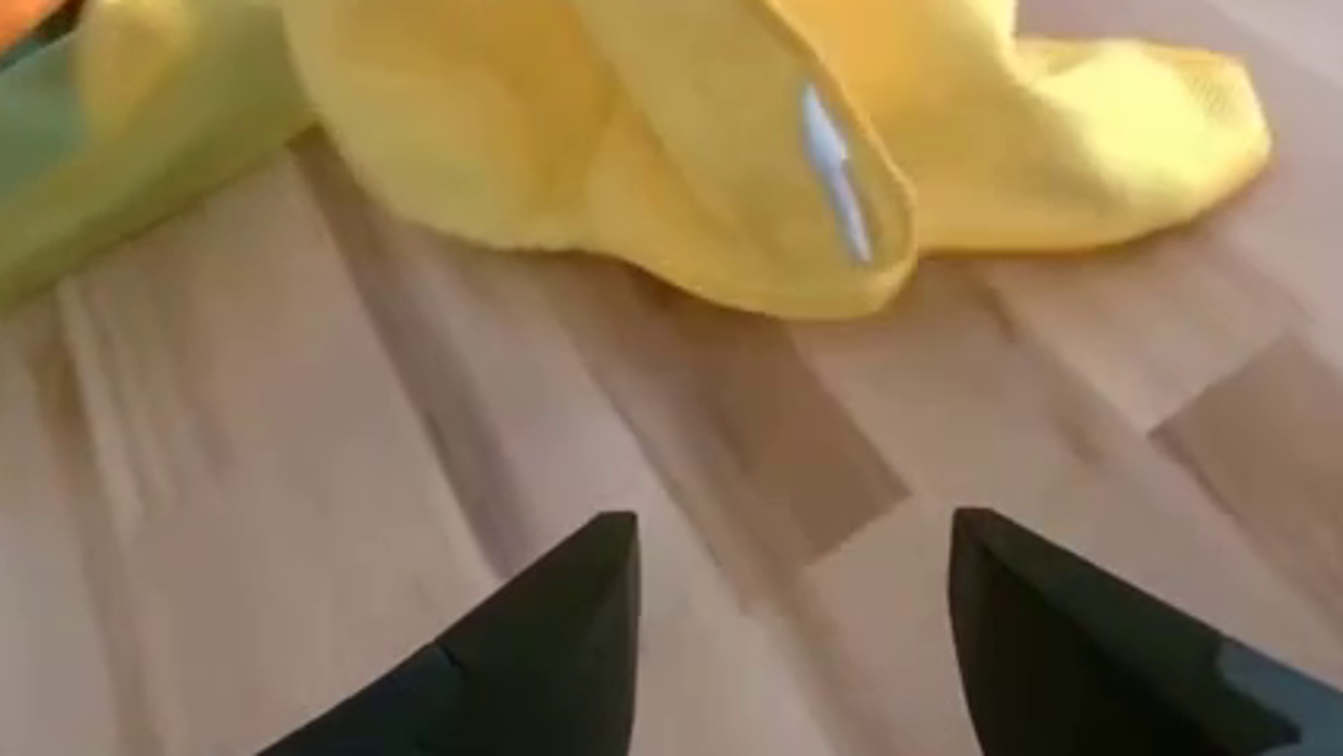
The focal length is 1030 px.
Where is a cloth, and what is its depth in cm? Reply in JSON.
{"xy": [665, 58], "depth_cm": 20.0}
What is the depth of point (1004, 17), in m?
0.208
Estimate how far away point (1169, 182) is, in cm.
21.9
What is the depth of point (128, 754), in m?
0.242
